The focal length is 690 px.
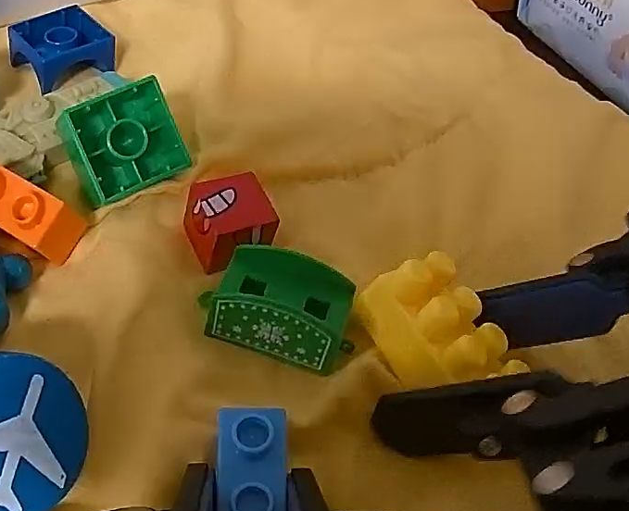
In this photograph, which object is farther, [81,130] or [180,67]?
[180,67]

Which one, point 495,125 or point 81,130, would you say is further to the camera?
point 495,125

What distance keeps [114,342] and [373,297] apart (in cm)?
6.9

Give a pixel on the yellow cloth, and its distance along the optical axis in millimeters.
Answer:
[389,88], 264 millimeters

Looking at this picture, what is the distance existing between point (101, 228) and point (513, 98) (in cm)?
18.0

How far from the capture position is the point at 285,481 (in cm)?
13.7

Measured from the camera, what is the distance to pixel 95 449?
0.15 meters

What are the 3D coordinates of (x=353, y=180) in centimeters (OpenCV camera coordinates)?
(1.3, -2.5, 22.8)

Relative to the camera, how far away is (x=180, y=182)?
8.18 inches

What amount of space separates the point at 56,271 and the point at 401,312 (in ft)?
0.31

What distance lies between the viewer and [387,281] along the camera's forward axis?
0.18 m

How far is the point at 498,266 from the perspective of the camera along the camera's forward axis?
217 millimetres

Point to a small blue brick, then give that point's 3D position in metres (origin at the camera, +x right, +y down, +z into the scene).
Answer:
[251, 472], at (-0.013, 0.045, 0.138)

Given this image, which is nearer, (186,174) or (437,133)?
(186,174)

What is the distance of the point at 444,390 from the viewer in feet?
0.51

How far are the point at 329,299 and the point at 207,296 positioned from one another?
3.2 cm

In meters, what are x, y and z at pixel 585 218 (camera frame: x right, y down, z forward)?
(0.100, -0.015, 0.240)

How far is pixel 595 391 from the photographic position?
0.400 ft

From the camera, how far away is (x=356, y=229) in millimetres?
214
